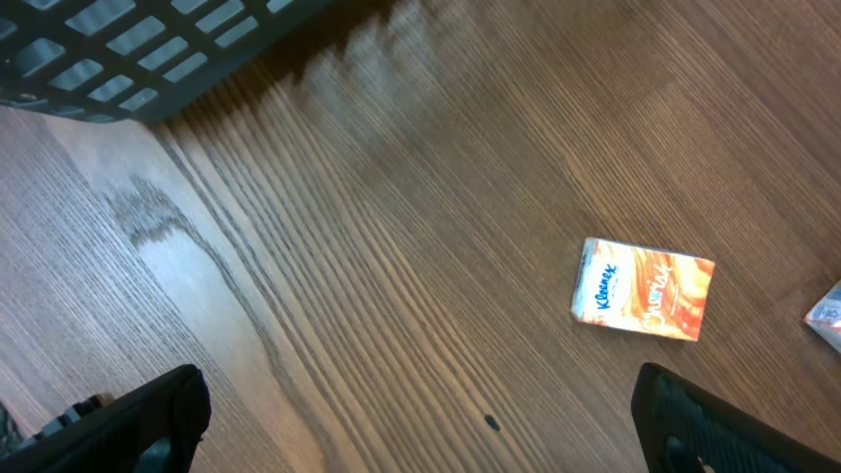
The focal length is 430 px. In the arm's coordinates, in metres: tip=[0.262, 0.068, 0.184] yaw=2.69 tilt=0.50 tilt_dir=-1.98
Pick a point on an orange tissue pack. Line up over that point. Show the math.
Orange tissue pack: pixel (644, 284)
Spot straight below the gripper: (425, 299)
Gap right in the image ≈ 0.133 m
Gap up in the image ≈ 0.013 m
Image right, in the arm's axes = (cos(yaw), sin(yaw)) = (cos(2.69), sin(2.69)) = (-0.900, 0.436)
Image up, in the arm's axes = (-sin(yaw), cos(yaw)) = (-0.436, -0.900)
Move = gap right × image right + gap up × image up = 0.133 × (-0.900, 0.436) + 0.013 × (-0.436, -0.900) = (-0.125, 0.046) m
Target = tip + move = (0.262, 0.068) + (-0.125, 0.046) = (0.137, 0.114) m
Distance to move = √((-0.125)² + 0.046²) = 0.133 m
Lined up already (within 0.02 m)? 0.133 ≥ 0.02, so no
